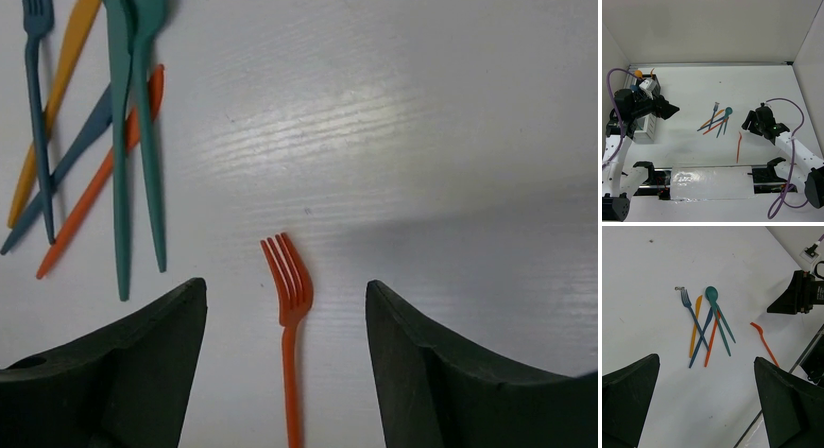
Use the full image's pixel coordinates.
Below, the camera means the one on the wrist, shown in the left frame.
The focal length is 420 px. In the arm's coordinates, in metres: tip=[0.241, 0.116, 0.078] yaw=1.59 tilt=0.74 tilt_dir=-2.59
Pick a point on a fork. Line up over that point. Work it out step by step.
Fork: pixel (290, 388)
Spot straight below the gripper: (344, 245)
Offset right in the image ≈ -0.029 m
Offset up in the image ≈ -0.086 m
Image right, in the arm's axes = (cos(yaw), sin(yaw)) = (cos(1.59), sin(1.59)) = (-0.019, 1.000)
Image up, in the arm's axes = (-sin(yaw), cos(yaw)) = (-1.000, -0.019)
Move = offset right · image right + offset up · image up = -0.029 · (-0.019, 1.000) + (-0.086) · (-1.000, -0.019) = (0.087, -0.027) m
Target = tip + move = (0.241, 0.116) + (0.087, -0.027) = (0.328, 0.089) m
Length of the move = √(0.087² + (-0.027)²) = 0.091 m
Lined up before moving (within 0.02 m)? 0.091 ≥ 0.02, so no
